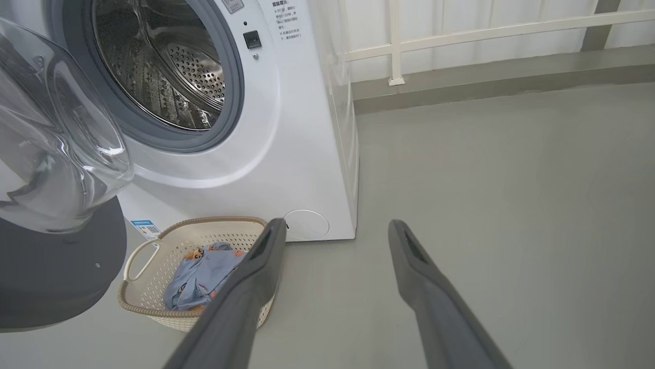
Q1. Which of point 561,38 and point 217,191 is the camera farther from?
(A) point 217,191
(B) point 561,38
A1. B

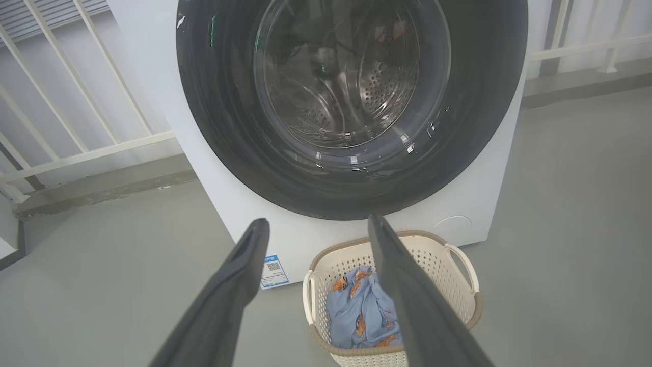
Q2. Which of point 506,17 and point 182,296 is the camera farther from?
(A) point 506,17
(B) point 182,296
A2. B

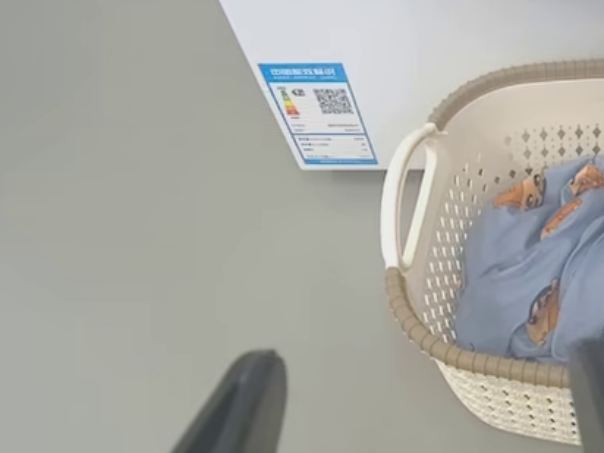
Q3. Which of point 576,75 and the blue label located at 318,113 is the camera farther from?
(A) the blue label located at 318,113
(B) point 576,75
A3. A

